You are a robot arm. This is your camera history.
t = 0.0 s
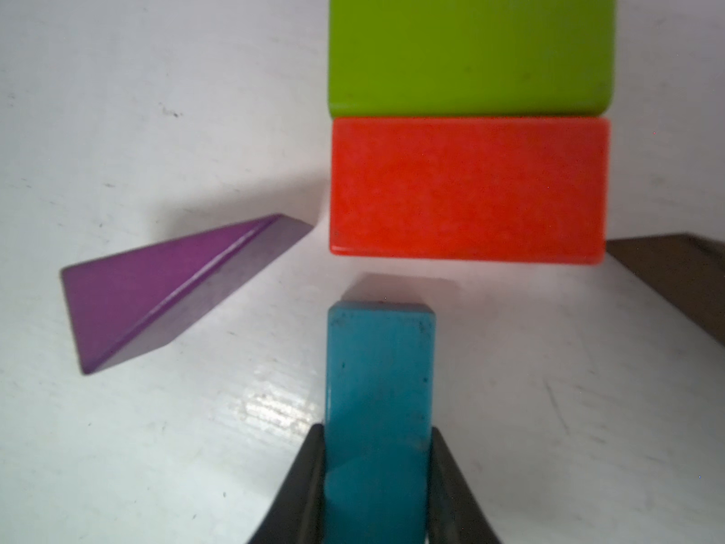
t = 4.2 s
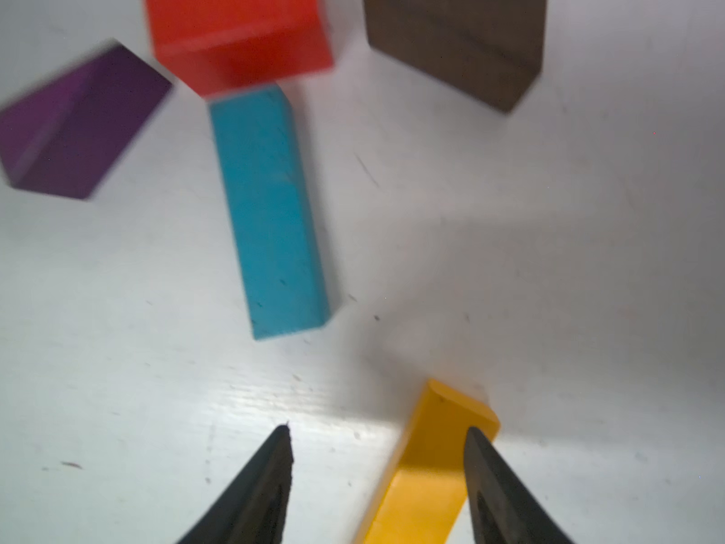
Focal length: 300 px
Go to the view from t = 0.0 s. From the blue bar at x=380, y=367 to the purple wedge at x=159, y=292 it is 58 millimetres.
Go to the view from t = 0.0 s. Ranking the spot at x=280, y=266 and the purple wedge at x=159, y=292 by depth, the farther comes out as the spot at x=280, y=266.
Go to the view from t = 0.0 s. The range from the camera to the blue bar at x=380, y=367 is 81 millimetres.
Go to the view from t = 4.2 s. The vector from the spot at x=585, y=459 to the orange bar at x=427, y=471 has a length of 71 millimetres.
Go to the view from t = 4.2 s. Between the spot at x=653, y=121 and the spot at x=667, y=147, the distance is 11 millimetres.
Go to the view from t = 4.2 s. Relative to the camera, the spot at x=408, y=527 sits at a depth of 120 millimetres.
